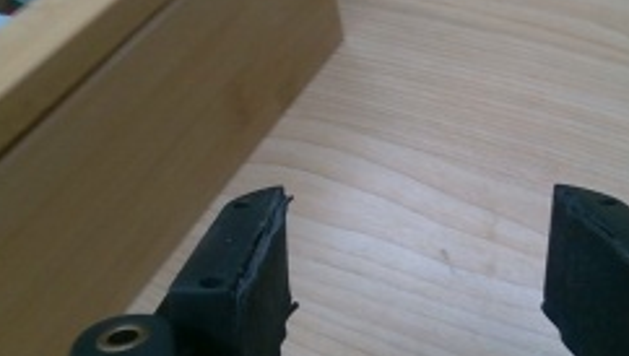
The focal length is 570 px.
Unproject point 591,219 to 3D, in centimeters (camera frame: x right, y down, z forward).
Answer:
(4.2, 0.6, 8.2)

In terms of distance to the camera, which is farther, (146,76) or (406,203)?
(406,203)

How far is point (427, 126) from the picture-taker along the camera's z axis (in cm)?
21.9

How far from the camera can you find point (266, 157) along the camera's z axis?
0.743 feet

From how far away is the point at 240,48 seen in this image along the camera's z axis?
0.669ft

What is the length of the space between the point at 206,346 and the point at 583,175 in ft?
0.533

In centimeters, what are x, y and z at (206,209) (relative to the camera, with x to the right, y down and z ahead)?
(-4.0, 1.2, 21.6)

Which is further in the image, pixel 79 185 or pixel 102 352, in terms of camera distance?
pixel 79 185

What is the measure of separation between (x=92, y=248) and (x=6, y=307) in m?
0.028

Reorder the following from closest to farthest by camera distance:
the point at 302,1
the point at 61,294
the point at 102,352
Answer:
the point at 102,352
the point at 61,294
the point at 302,1

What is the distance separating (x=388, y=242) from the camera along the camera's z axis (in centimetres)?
19.1

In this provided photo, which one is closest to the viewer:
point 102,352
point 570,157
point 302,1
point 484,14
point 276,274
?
point 102,352

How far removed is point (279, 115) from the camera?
23.7 centimetres

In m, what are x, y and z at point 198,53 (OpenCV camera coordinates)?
(-0.037, -0.040, 0.188)

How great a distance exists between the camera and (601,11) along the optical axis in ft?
0.785

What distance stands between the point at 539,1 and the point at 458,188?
0.112 metres

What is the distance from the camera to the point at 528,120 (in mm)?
211

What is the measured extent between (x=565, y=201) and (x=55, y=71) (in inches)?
4.89

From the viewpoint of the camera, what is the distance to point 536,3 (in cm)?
25.1

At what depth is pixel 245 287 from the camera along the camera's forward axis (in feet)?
0.243

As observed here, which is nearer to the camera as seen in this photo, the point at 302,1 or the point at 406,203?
the point at 406,203

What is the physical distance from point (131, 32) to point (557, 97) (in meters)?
0.156

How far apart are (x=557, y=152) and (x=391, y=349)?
95 millimetres
